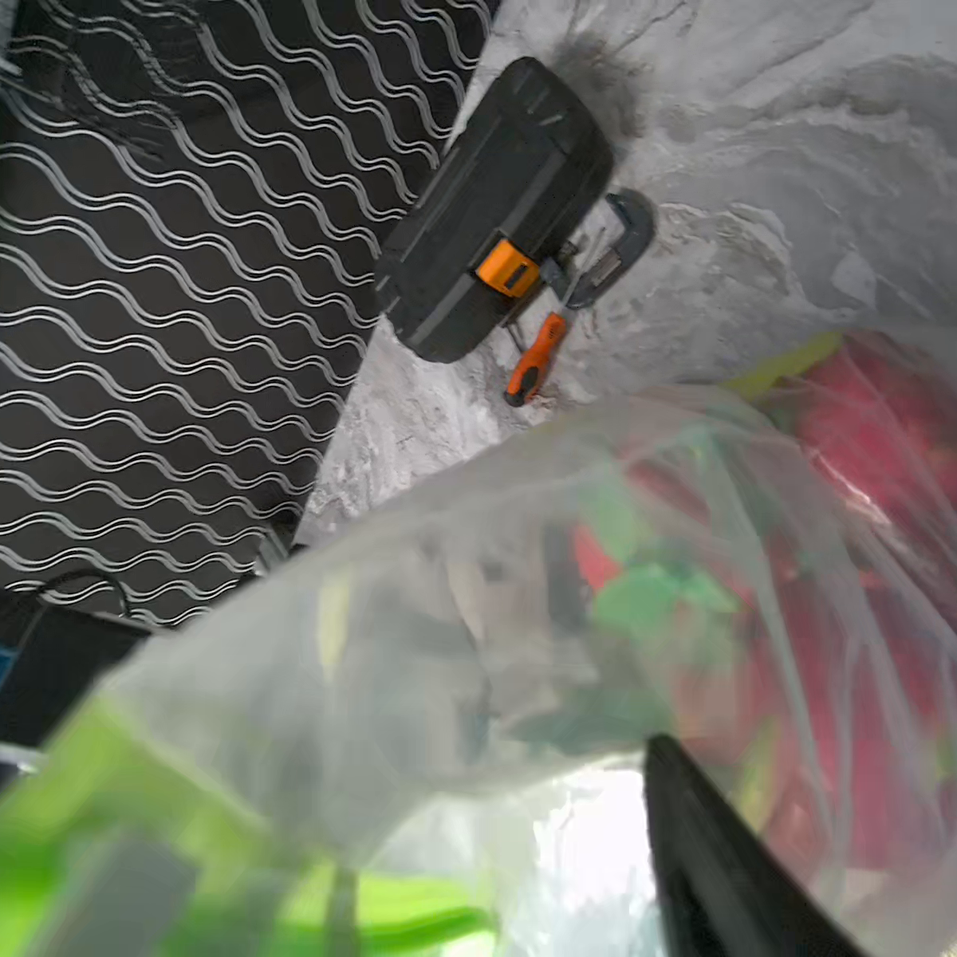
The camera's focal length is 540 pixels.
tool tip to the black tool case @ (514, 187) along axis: 17.3 inches
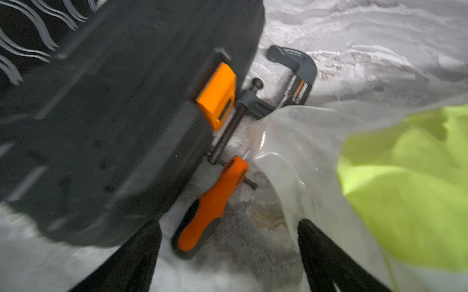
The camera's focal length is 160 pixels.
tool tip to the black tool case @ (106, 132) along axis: 1.3 inches
